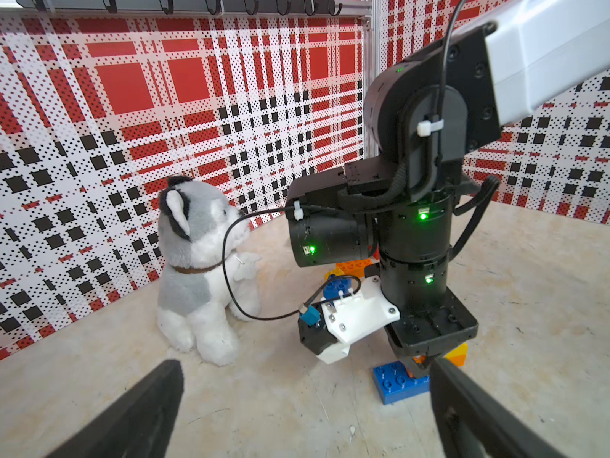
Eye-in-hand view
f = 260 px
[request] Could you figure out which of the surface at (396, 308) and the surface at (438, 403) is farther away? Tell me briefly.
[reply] The surface at (396, 308), by depth.
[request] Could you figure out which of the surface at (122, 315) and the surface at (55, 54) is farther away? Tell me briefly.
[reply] The surface at (122, 315), by depth.
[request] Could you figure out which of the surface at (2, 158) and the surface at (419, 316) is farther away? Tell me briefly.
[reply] The surface at (2, 158), by depth.
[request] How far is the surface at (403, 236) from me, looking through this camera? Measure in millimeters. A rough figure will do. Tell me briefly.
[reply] It's roughly 197mm from the lens.
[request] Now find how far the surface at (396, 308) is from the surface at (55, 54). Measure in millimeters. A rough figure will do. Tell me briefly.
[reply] I'd say 568mm.
